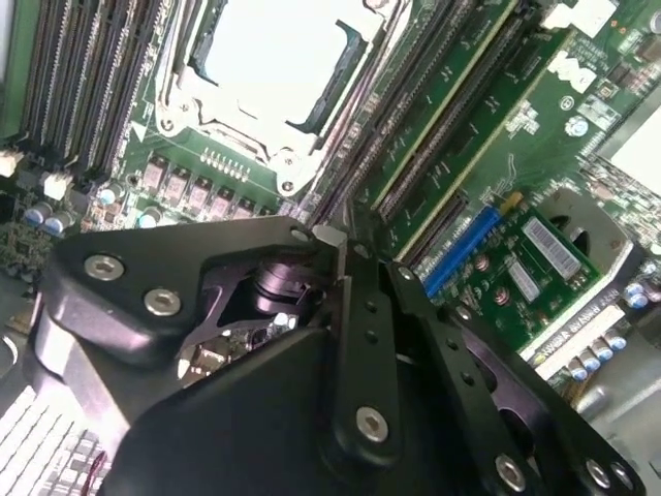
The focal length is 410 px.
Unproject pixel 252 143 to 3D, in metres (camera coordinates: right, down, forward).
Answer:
(-0.031, -0.042, 0.168)

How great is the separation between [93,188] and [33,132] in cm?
3.1

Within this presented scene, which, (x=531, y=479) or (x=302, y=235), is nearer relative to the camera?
(x=531, y=479)

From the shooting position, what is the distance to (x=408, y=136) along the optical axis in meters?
0.165

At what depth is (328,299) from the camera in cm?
10.5

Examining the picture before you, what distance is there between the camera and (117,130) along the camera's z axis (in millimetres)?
171

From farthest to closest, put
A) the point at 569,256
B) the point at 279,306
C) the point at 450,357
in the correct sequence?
the point at 569,256, the point at 279,306, the point at 450,357

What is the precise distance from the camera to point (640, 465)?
0.201 m

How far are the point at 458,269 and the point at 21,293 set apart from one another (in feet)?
0.707

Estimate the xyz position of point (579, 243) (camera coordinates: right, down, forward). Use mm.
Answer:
(85, -1, 138)

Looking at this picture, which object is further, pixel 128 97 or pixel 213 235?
pixel 128 97

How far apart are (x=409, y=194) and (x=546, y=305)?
0.072 m

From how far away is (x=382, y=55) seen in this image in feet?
0.503

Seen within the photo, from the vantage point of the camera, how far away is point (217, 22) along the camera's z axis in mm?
145

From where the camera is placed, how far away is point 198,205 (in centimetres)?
18.8

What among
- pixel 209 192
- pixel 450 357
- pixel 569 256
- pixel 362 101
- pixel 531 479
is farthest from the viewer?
pixel 209 192

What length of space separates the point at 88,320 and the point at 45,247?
169mm

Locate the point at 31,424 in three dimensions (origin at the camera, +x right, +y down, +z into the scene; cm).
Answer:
(-12.1, 7.3, 16.5)

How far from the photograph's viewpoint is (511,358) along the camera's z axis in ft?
0.366

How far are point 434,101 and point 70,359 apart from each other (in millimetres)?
138

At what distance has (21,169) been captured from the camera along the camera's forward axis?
16.3 centimetres

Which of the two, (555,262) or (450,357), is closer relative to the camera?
(450,357)

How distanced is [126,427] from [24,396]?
153 mm
